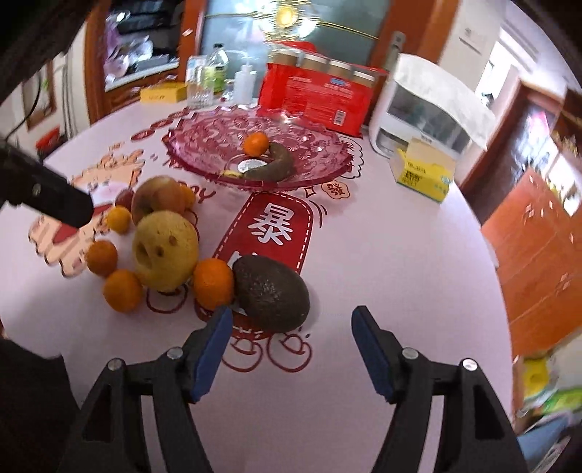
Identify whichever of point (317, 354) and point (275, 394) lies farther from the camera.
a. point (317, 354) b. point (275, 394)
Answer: a
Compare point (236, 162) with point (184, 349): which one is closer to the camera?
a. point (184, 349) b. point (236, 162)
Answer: a
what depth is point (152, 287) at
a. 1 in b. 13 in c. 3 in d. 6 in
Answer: d
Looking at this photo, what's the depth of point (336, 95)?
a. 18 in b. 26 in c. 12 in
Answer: a
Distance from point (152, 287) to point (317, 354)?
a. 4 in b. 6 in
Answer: b
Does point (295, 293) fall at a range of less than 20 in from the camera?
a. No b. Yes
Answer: b
